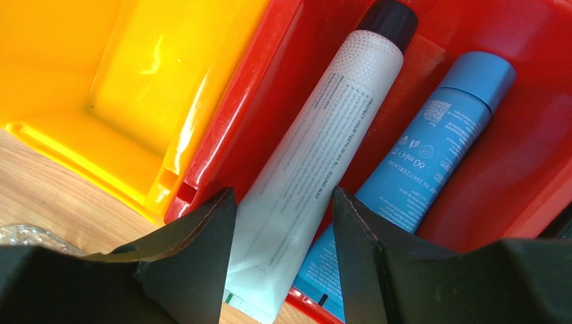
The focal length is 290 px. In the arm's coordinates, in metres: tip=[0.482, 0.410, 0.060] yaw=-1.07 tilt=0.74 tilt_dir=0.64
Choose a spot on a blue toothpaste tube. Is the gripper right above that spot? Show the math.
Blue toothpaste tube: at (432, 148)
Spot straight below the gripper: (271, 195)
Gap right in the image ~ 0.076 m
Gap up in the image ~ 0.024 m
Image right, in the arm's axes = (cos(yaw), sin(yaw)) = (cos(-1.07), sin(-1.07)) = (0.480, -0.877)
Image up, in the arm's axes = (-sin(yaw), cos(yaw)) = (0.877, 0.480)
Move = gap right * image right + gap up * image up = 0.076 * (0.480, -0.877) + 0.024 * (0.877, 0.480) = (0.058, -0.055) m
New position = tip + move = (0.482, 0.410) + (0.058, -0.055) = (0.540, 0.355) m
Distance to move = sqrt(0.058**2 + (-0.055)**2) = 0.080 m
Lined up (within 0.02 m)? 0.080 >= 0.02, so no
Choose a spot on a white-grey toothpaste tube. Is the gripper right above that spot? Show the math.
White-grey toothpaste tube: at (324, 128)
Spot straight below the gripper: (271, 195)
Gap right in the image ~ 0.027 m
Gap up in the image ~ 0.034 m
Image right, in the arm's axes = (cos(yaw), sin(yaw)) = (cos(-1.07), sin(-1.07)) = (0.480, -0.877)
Image up, in the arm's axes = (-sin(yaw), cos(yaw)) = (0.877, 0.480)
Move = gap right * image right + gap up * image up = 0.027 * (0.480, -0.877) + 0.034 * (0.877, 0.480) = (0.043, -0.007) m
New position = tip + move = (0.482, 0.410) + (0.043, -0.007) = (0.525, 0.403) m
Distance to move = sqrt(0.043**2 + (-0.007)**2) = 0.044 m
Lined up (within 0.02 m)? 0.044 >= 0.02, so no
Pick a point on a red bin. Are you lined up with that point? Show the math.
Red bin: at (513, 169)
Spot straight below the gripper: (271, 195)
Gap right in the image ~ 0.098 m
Gap up in the image ~ 0.019 m
Image right, in the arm's axes = (cos(yaw), sin(yaw)) = (cos(-1.07), sin(-1.07)) = (0.480, -0.877)
Image up, in the arm's axes = (-sin(yaw), cos(yaw)) = (0.877, 0.480)
Move = gap right * image right + gap up * image up = 0.098 * (0.480, -0.877) + 0.019 * (0.877, 0.480) = (0.064, -0.077) m
New position = tip + move = (0.482, 0.410) + (0.064, -0.077) = (0.546, 0.333) m
Distance to move = sqrt(0.064**2 + (-0.077)**2) = 0.100 m
Lined up (within 0.02 m)? 0.100 >= 0.02, so no
